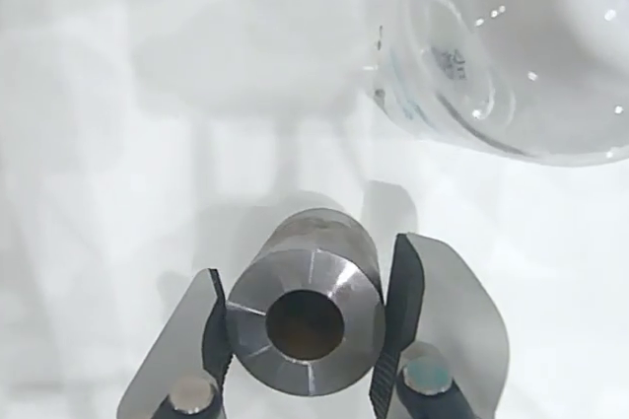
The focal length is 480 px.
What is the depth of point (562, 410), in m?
0.168
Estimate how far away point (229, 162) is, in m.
0.152
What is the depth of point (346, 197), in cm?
15.2
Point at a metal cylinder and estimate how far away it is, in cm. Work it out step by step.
Location: (303, 331)
Endpoints: (228, 307), (381, 299)
Size in pixels = √((381 - 228)² + (307 - 299)²) = 153 px
Actual size ≈ 3.1 cm
Depth = focal length × actual size / size in pixels = 480 × 3.1 / 153 = 9.7 cm
